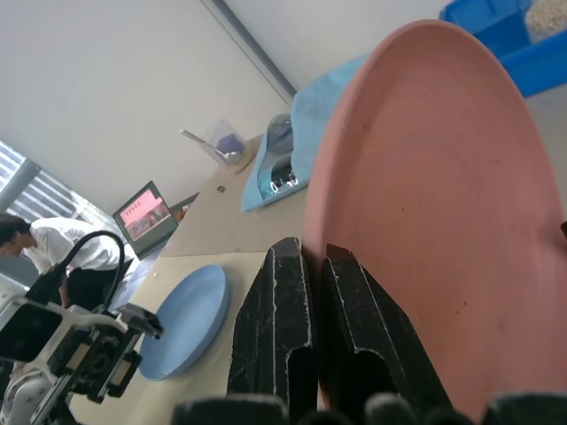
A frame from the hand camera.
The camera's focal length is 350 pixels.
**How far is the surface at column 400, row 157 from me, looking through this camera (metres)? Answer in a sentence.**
It's roughly 0.135 m from the lens.

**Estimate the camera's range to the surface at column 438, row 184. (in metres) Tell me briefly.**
Maybe 0.150 m.

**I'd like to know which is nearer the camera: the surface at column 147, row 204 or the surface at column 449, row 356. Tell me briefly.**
Going with the surface at column 449, row 356.

